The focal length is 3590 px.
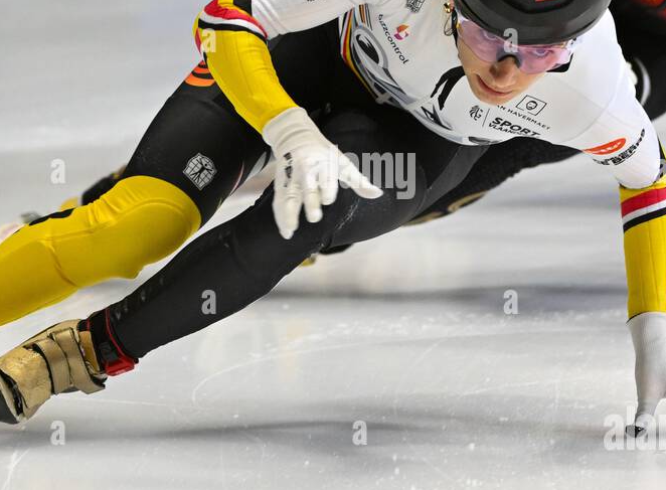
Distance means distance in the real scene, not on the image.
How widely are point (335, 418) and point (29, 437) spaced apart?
638 millimetres

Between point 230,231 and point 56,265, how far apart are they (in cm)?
34

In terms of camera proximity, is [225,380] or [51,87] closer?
[225,380]

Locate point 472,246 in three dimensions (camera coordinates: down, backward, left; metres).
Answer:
(0.00, -9.47, -0.37)

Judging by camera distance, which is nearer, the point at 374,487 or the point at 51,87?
the point at 374,487

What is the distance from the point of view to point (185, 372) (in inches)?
292

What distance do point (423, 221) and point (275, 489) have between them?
7.92ft

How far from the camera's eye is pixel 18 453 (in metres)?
6.44

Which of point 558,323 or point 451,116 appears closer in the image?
point 451,116

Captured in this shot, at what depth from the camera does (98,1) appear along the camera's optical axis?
14.4 metres

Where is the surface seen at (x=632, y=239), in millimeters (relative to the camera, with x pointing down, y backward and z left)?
(-9, -6613, -551)

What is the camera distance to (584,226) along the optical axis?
32.3 feet

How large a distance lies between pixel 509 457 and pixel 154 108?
534cm

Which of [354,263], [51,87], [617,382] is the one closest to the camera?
[617,382]

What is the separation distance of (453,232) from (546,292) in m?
1.17

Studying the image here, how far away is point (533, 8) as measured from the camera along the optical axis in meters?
5.66

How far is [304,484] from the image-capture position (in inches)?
244

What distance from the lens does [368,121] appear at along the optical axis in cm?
668

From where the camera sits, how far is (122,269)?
6.49m

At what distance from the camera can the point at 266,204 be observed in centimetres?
627

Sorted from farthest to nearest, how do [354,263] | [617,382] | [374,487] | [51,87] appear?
[51,87] → [354,263] → [617,382] → [374,487]

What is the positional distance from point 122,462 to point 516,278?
2.62 meters

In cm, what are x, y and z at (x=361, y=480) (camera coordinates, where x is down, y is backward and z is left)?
(41, -623, -5)
